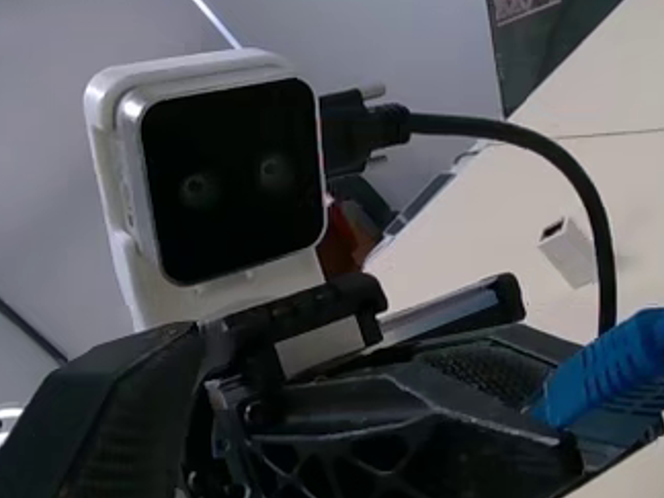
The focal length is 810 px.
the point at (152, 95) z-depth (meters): 0.163
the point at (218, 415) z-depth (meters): 0.167
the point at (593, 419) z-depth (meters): 0.086
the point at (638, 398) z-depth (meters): 0.085
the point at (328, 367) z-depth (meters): 0.166
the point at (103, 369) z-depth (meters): 0.078
